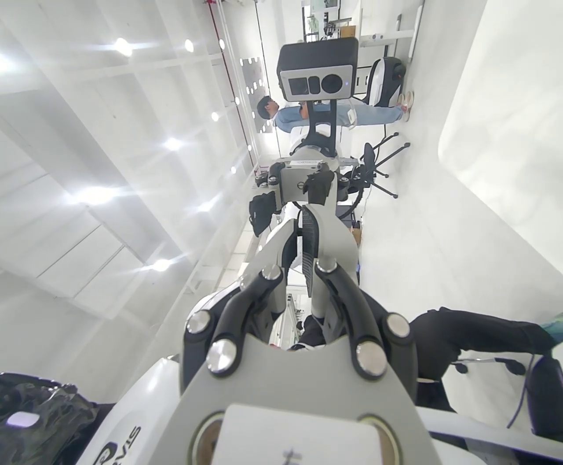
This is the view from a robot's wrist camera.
### How far from the surface at (531, 192) is the surface at (488, 235) (metres)?
1.3

### Going by depth from the camera, is the surface at (315, 196) the nearer one relative to the surface at (389, 287)? Yes or no?
yes

### Is the separation between the surface at (119, 26) and the camera under 6.6 metres? Yes or no?
yes

### What is the depth value of the surface at (488, 235) (metres)?
1.2

### As seen in the photo, which lies farther from the camera: the surface at (281, 31) or the surface at (431, 260)?
surface at (281, 31)

### How much is the distance from the surface at (389, 287) to the surface at (119, 26) (metres)?
5.8

